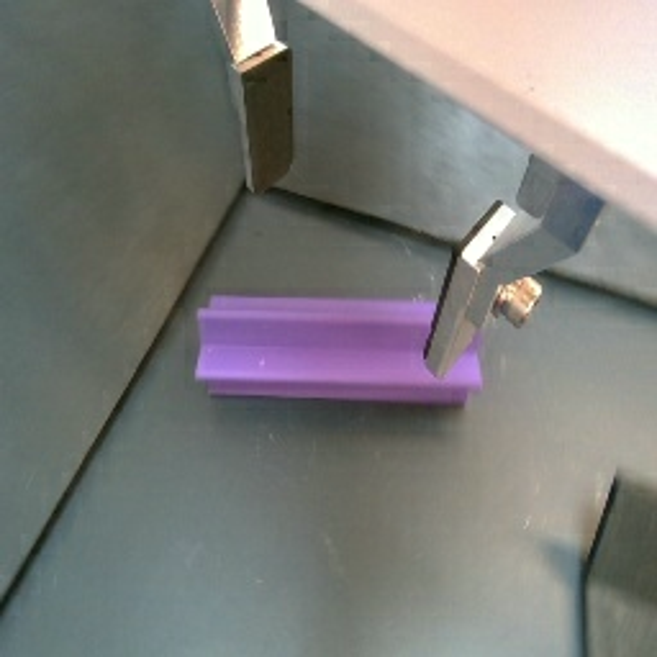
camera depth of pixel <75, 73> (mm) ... 229
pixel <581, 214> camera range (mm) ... 87
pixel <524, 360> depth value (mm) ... 246
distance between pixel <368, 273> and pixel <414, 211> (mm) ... 49
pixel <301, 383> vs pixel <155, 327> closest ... pixel <301, 383>
